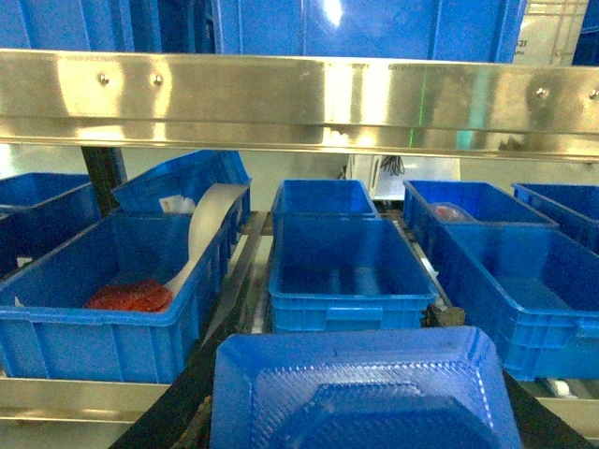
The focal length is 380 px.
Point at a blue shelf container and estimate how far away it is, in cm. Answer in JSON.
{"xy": [331, 390], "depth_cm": 6.3}
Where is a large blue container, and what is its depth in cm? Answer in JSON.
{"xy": [460, 30], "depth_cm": 39.0}
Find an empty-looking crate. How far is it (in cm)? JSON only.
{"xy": [554, 205], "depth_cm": 124.8}
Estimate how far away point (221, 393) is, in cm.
6.3
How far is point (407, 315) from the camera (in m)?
0.712
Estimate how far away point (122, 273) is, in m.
1.074
